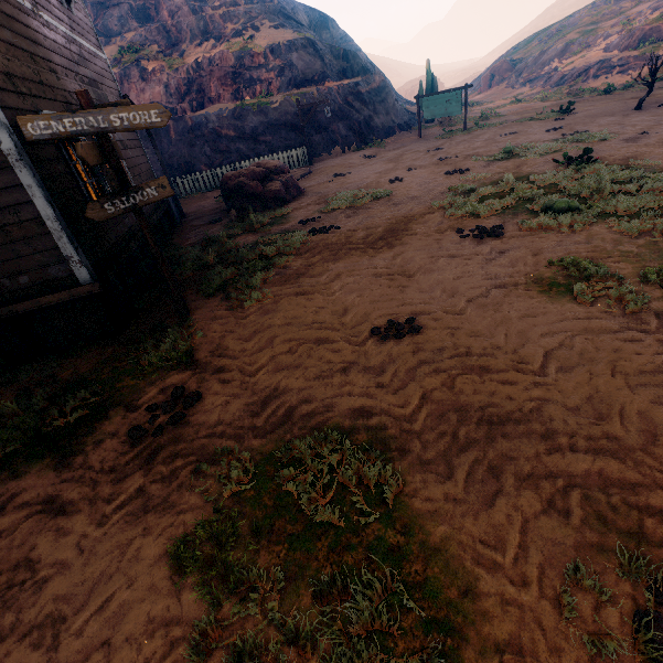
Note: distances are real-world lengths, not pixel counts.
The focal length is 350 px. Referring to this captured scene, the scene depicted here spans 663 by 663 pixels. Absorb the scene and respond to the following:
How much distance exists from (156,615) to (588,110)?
24.0 meters

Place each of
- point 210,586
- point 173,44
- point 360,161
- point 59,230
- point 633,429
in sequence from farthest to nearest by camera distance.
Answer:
point 173,44
point 360,161
point 59,230
point 633,429
point 210,586

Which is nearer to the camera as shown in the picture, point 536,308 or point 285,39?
point 536,308

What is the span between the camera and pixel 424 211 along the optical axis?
863 cm

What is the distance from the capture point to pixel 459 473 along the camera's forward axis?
2.78 m

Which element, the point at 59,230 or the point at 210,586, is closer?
the point at 210,586

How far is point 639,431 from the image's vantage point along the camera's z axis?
2.85 m

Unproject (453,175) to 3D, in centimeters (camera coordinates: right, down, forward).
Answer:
(384, -489, 1113)

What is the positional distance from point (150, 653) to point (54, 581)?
1.04 m

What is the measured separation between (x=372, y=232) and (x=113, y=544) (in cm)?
700

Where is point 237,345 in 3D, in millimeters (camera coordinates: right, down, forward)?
(-1300, 195, 4863)

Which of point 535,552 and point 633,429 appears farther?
point 633,429

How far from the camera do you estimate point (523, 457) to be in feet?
9.31

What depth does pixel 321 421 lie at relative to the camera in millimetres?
3540

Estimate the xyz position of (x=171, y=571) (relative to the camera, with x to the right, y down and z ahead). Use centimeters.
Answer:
(-116, 174, 254)

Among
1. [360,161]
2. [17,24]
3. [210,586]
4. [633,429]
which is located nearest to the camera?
[210,586]

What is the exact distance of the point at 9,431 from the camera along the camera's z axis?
13.3ft

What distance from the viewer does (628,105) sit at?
16.4 metres

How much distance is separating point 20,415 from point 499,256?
7210mm

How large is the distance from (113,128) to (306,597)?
18.2 ft

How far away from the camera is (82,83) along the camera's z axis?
743 cm

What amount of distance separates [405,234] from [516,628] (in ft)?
22.0

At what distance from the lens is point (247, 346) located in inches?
188
